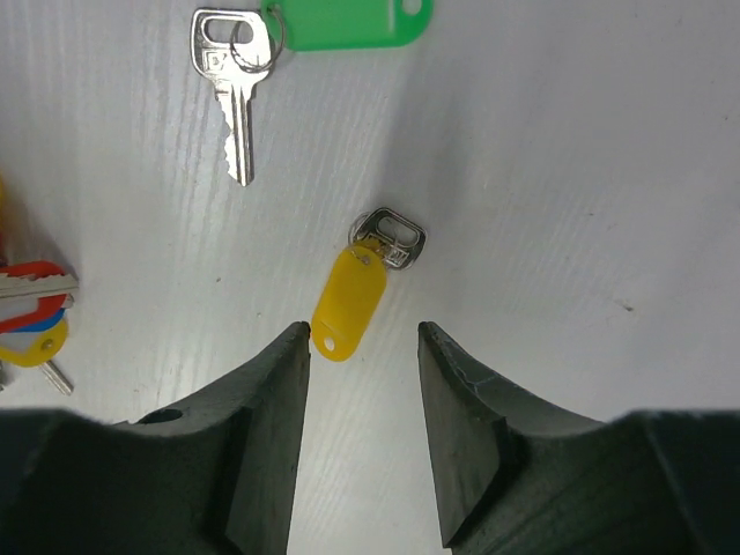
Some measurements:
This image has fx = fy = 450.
Considering only the image's vertical axis, the way the yellow-tagged key at [355, 286] lies from the green-tagged key at [317, 23] is down.
To line the bare key at [235, 69] up with the gripper, the robot's other arm would have to move it in this image to the right.
Left/right direction to push the yellow-tagged key at [355, 286] to the bare key at [235, 69]: left.
Increasing the gripper's distance from the green-tagged key at [317, 23] requires a lateral move to the right.
In this shot, the vertical image direction of the bare key at [235, 69] with respect to the yellow-tagged key at [355, 286] is up.
